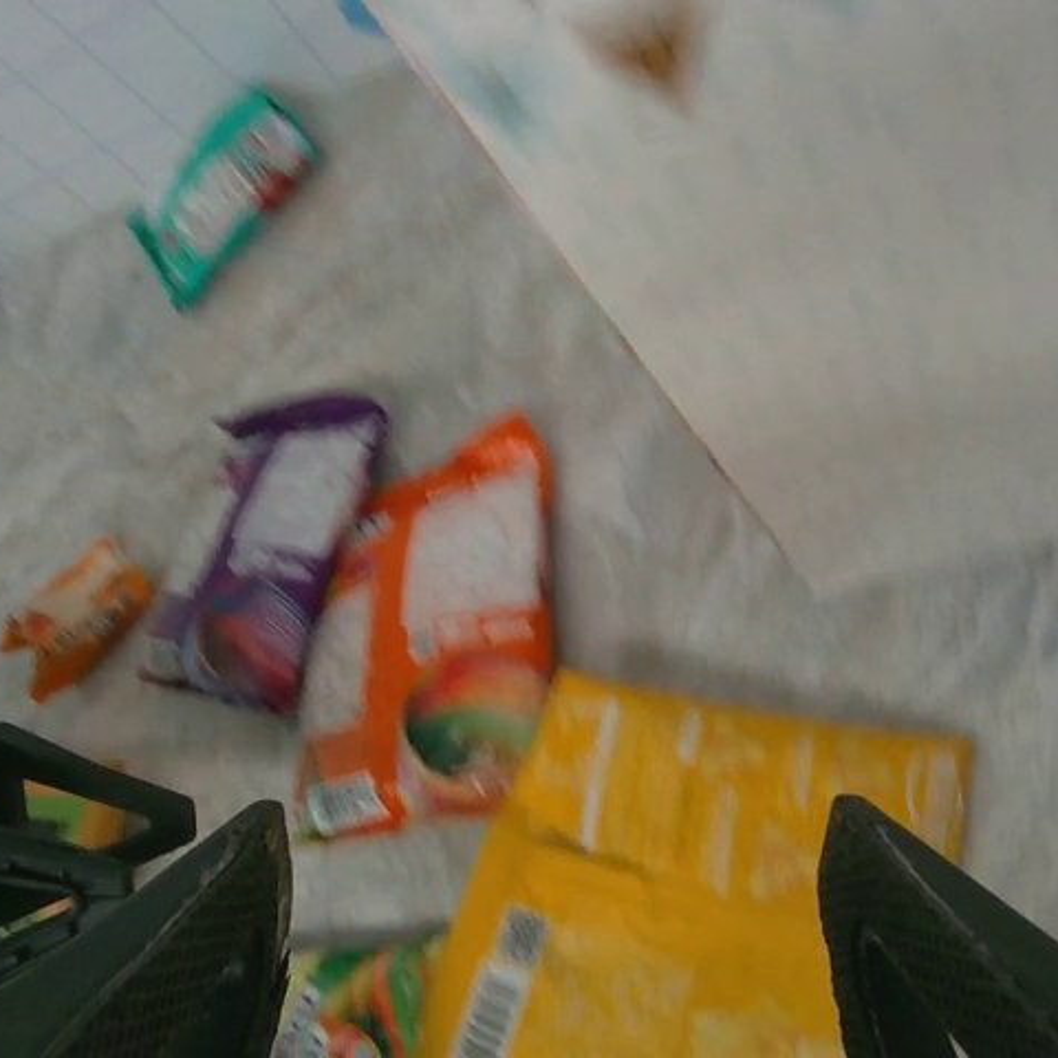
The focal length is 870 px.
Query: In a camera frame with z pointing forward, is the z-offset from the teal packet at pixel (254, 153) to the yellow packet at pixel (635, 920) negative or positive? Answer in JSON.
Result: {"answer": "negative"}
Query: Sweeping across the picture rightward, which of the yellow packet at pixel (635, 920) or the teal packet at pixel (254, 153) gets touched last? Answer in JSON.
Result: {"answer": "the yellow packet"}
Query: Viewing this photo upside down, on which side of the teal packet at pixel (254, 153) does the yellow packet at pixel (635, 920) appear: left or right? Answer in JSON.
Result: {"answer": "left"}
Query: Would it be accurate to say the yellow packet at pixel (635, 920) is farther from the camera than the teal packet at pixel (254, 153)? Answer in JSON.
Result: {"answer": "no"}
